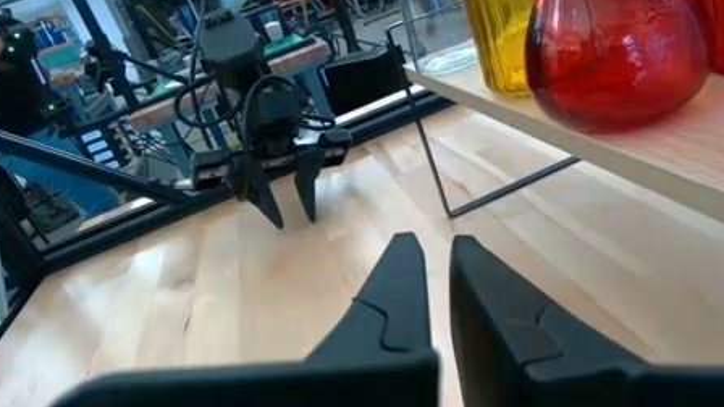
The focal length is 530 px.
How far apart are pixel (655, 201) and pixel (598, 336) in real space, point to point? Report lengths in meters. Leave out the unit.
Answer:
0.363
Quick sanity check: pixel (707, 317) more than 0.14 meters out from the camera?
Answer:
Yes
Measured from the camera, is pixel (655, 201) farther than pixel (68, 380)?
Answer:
No
